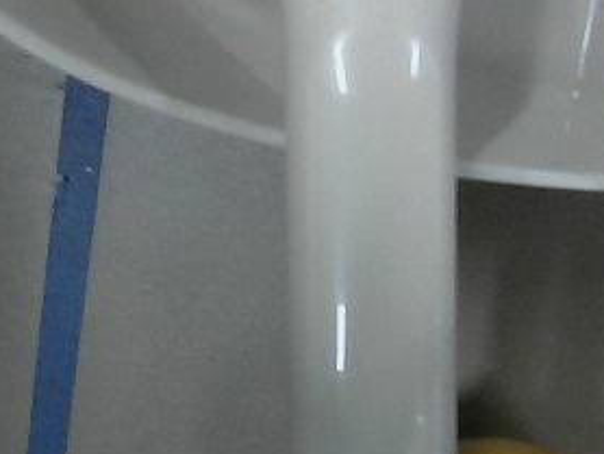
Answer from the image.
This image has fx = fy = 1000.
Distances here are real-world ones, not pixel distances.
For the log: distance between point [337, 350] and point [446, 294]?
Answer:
It comes to 1.7 cm.
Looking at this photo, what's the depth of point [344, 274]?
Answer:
It's 13.8 cm away.
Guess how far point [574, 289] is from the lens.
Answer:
Somewhere near 21.7 cm.
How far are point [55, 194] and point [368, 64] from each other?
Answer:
Around 11.1 cm.
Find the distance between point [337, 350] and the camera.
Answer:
I'd estimate 13.9 cm.
